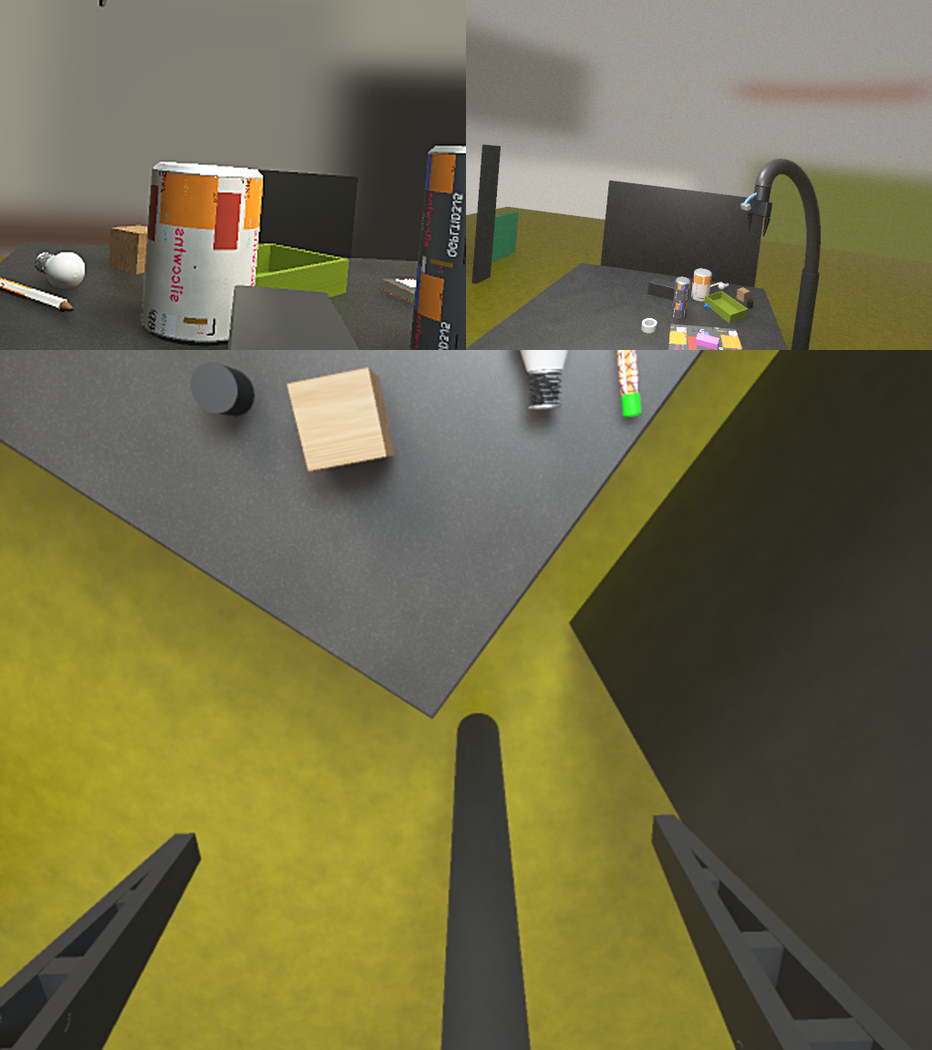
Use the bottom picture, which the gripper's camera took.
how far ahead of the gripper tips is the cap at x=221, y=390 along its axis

24.4 cm

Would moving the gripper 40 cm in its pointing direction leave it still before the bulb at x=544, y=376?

no

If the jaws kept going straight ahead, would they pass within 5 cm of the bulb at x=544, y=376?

no

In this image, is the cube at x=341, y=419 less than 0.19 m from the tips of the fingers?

no

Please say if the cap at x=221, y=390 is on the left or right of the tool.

left

